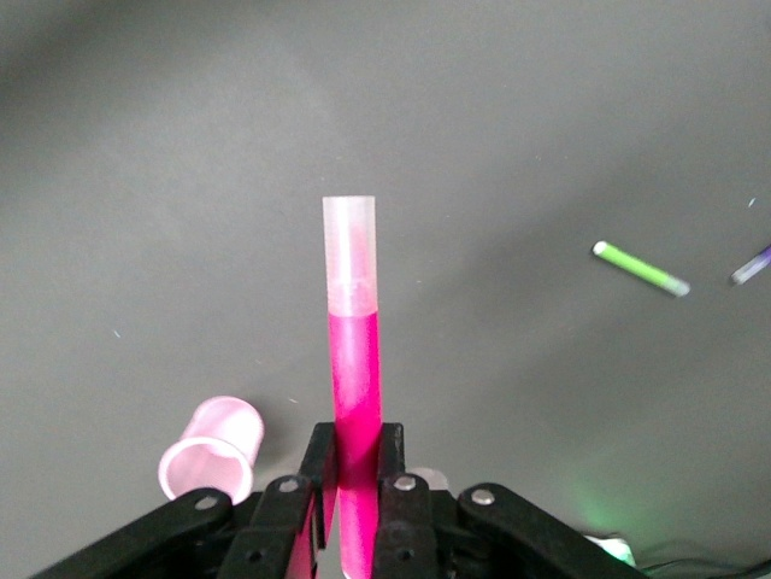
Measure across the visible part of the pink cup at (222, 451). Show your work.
Physical size ~ 8.2 cm
Edges: (177, 442), (255, 459)
Size in the image = sqrt((255 - 177)**2 + (459 - 442)**2) = 80 px
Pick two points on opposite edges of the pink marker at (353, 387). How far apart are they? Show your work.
Physical size ~ 1.5 cm
Edges: (333, 388), (378, 386)
Size in the image = sqrt((378 - 333)**2 + (388 - 386)**2) = 45 px
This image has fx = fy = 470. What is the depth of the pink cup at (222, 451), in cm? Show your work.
Distance = focal length * physical size / size in the image = 470 * 8.2 / 80 = 48.2 cm
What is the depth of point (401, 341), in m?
0.557
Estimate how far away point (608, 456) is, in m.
0.626
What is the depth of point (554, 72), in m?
0.491
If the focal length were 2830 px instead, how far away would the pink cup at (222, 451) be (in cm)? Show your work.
Distance = focal length * physical size / size in the image = 2830 * 8.2 / 80 = 290.1 cm
